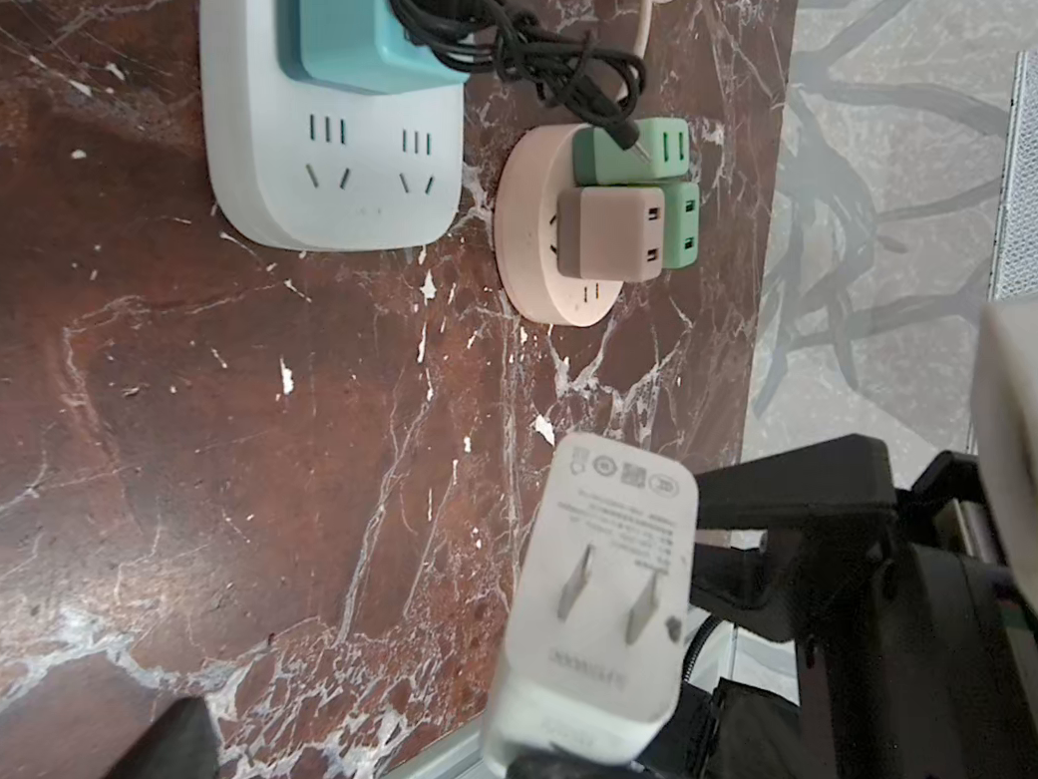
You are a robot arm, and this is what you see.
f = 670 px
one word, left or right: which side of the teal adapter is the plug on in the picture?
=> right
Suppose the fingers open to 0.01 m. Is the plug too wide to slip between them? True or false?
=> true
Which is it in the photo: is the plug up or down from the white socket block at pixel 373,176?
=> down
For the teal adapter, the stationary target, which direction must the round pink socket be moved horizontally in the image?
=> left
